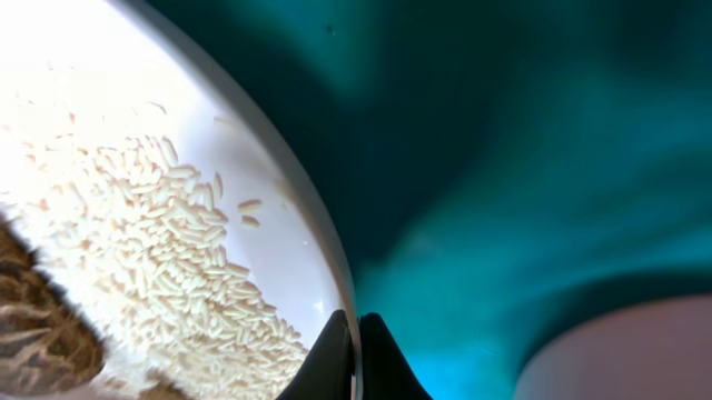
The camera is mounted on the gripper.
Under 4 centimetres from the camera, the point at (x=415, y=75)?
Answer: no
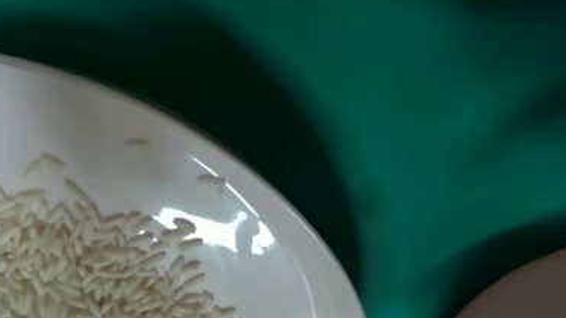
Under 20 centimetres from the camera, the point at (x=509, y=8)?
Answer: yes
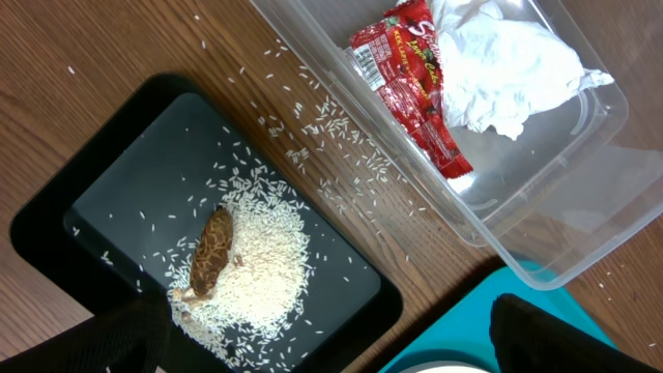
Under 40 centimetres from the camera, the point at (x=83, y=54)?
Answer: yes
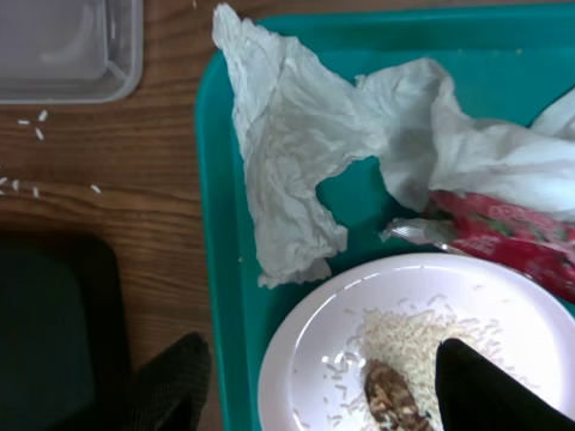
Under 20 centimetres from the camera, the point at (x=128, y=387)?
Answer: yes
